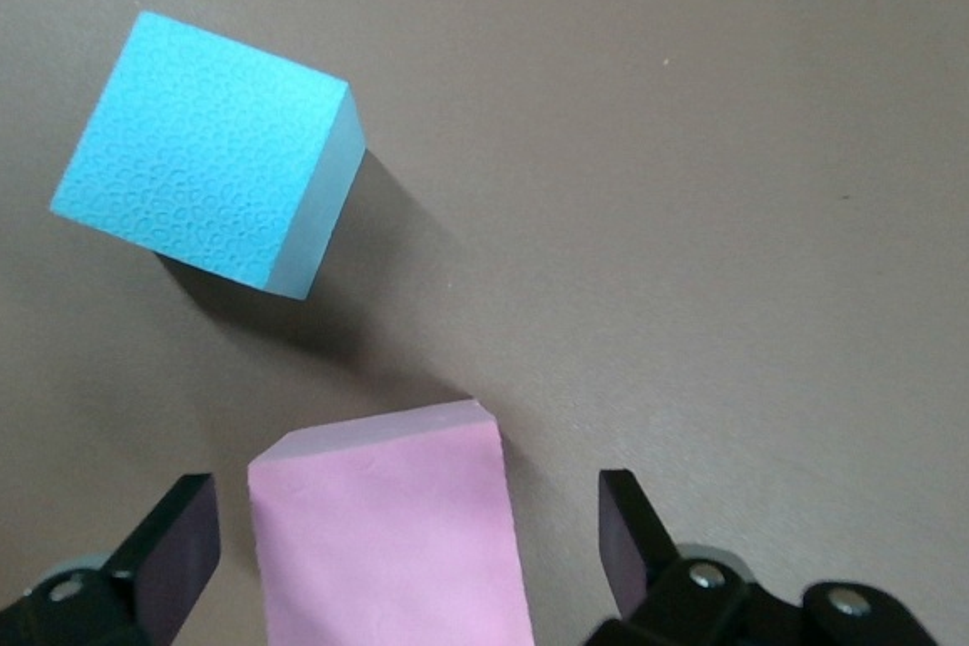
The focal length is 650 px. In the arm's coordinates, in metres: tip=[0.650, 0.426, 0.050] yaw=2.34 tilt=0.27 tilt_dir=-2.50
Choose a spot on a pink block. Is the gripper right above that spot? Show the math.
Pink block: pixel (387, 529)
Where the gripper would land: (409, 482)
Error right in the picture ≈ -0.005 m
Error up in the picture ≈ -0.010 m
Picture right, in the arm's axes = (cos(yaw), sin(yaw)) = (cos(2.34), sin(2.34)) = (-0.696, 0.718)
Picture up, in the arm's axes = (-sin(yaw), cos(yaw)) = (-0.718, -0.696)
Move = error right × picture right + error up × picture up = -0.005 × (-0.696, 0.718) + (-0.010) × (-0.718, -0.696) = (0.011, 0.003) m
Target = tip + move = (0.650, 0.426) + (0.011, 0.003) = (0.661, 0.429) m
Length of the move = √(0.011² + 0.003²) = 0.011 m
Lined up (within 0.02 m)? 0.011 < 0.02, so yes
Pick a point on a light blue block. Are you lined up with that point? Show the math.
Light blue block: pixel (220, 153)
Where the gripper would land: (409, 482)
Error right in the picture ≈ -0.047 m
Error up in the picture ≈ 0.083 m
Picture right, in the arm's axes = (cos(yaw), sin(yaw)) = (cos(2.34), sin(2.34)) = (-0.696, 0.718)
Picture up, in the arm's axes = (-sin(yaw), cos(yaw)) = (-0.718, -0.696)
Move = error right × picture right + error up × picture up = -0.047 × (-0.696, 0.718) + 0.083 × (-0.718, -0.696) = (-0.027, -0.092) m
Target = tip + move = (0.650, 0.426) + (-0.027, -0.092) = (0.623, 0.334) m
Length of the move = √((-0.027)² + (-0.092)²) = 0.096 m
Lined up (within 0.02 m)? 0.096 ≥ 0.02, so no
